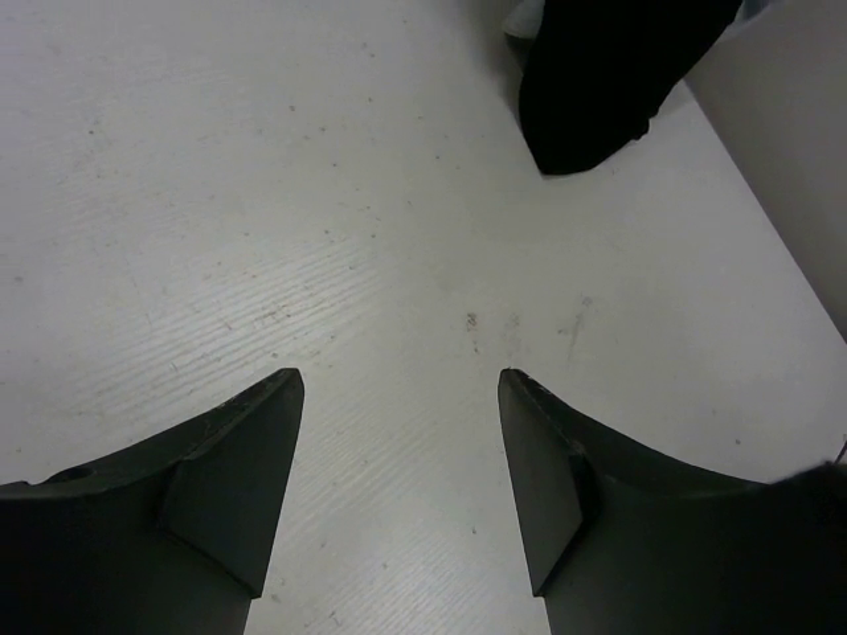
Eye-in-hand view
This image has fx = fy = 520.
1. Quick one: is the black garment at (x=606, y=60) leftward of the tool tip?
No.
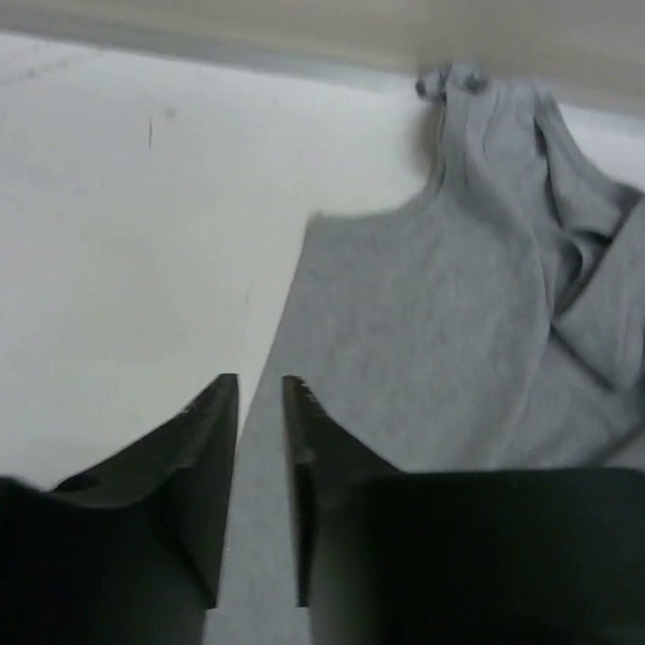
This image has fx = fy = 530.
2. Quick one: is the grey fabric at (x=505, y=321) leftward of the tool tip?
No.
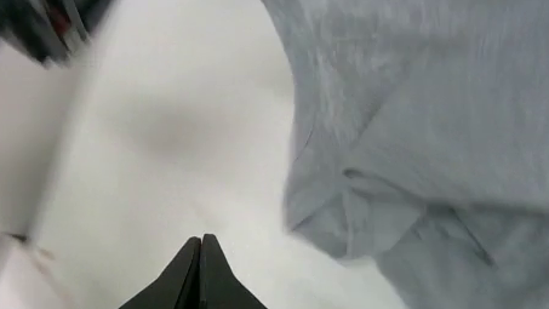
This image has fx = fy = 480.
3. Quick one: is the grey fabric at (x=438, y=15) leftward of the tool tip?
No.
